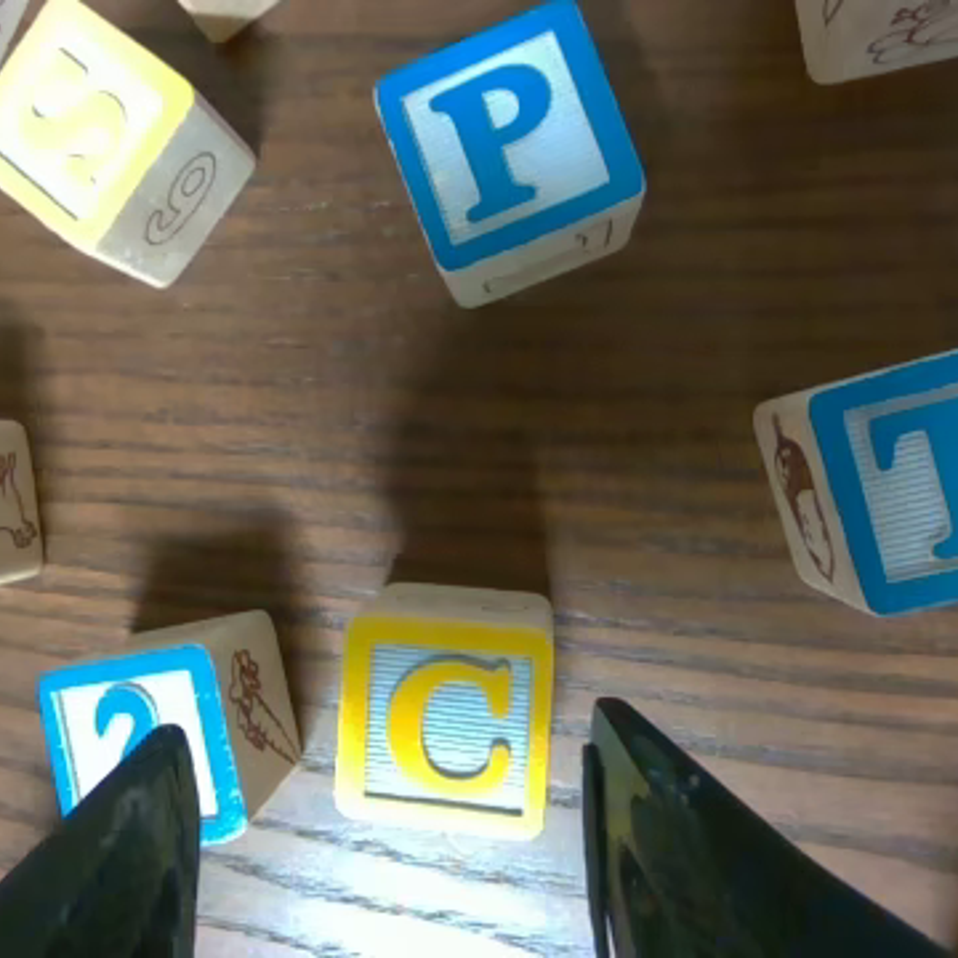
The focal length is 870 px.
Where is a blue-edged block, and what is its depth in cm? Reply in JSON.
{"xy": [520, 168], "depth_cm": 11.8}
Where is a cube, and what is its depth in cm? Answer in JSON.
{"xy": [940, 490], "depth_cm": 10.7}
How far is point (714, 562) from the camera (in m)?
0.141
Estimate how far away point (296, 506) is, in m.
0.156
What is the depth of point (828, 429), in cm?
11.0
